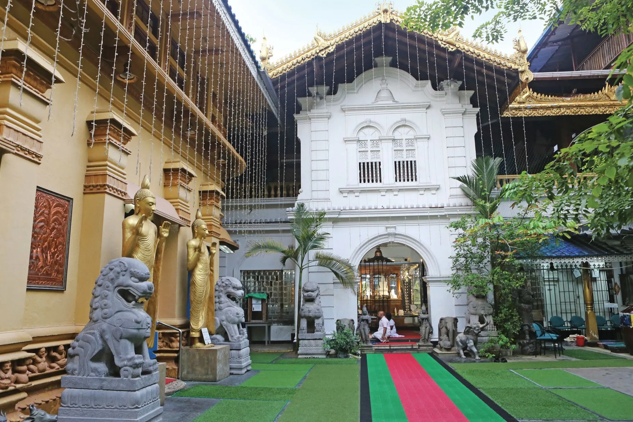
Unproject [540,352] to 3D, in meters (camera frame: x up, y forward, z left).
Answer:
(-3.13, 10.30, -4.97)

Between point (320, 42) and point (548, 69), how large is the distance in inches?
414

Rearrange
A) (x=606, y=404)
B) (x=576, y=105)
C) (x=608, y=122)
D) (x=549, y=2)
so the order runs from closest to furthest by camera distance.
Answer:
1. (x=608, y=122)
2. (x=606, y=404)
3. (x=549, y=2)
4. (x=576, y=105)

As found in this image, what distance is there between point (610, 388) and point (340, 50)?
940cm

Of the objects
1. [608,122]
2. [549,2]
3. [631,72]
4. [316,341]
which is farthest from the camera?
[316,341]

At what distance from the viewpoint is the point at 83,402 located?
13.9 ft

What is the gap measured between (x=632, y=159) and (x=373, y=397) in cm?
482

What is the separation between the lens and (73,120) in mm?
5235

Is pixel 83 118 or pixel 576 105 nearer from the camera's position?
pixel 83 118

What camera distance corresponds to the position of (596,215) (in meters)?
4.75

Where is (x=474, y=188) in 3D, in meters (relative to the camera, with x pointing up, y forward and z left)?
(0.55, 11.03, -3.79)

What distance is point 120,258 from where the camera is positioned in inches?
177

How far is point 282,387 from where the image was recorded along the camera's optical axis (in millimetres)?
6764

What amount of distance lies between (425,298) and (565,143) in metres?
5.94

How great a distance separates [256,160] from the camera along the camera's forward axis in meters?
14.8

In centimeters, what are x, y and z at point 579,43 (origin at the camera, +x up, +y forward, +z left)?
(568, 1558, -893)

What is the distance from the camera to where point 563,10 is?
6283mm

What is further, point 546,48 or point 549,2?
point 546,48

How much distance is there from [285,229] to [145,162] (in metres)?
6.59

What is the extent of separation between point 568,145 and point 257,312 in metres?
9.94

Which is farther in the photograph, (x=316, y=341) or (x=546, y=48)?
(x=546, y=48)

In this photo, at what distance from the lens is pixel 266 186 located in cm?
1383

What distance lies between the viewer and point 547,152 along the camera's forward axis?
1458 cm
